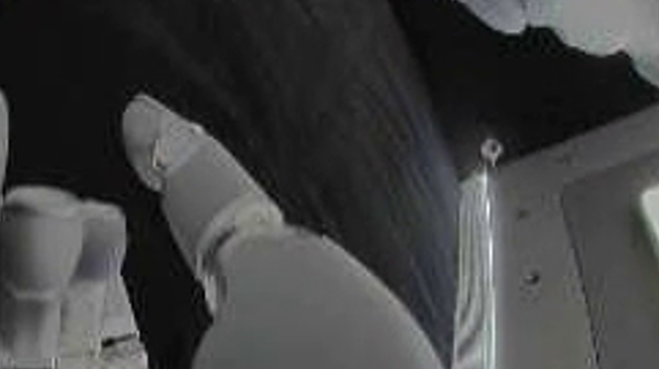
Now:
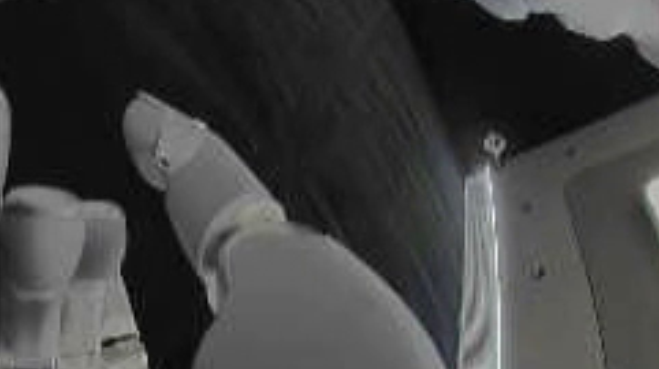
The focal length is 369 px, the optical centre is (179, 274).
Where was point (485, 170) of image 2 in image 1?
[481, 175]
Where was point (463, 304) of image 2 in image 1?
[458, 307]
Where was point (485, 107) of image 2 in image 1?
[482, 112]
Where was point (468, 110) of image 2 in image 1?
[466, 115]
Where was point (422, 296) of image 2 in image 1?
[418, 297]
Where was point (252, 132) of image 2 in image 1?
[250, 131]
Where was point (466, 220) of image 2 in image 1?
[461, 223]
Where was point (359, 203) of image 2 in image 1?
[356, 204]
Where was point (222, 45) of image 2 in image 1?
[221, 44]
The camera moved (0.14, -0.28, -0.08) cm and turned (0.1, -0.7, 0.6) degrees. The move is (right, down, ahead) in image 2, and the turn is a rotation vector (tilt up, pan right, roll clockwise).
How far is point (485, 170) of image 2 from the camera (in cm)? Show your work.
Same point in image 1: (481, 175)
Lens distortion: too large to triangulate
Depth by eye ≈ 232.8 cm
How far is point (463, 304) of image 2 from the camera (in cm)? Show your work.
Same point in image 1: (458, 307)
Lens distortion: too large to triangulate
Depth by eye ≈ 163.9 cm
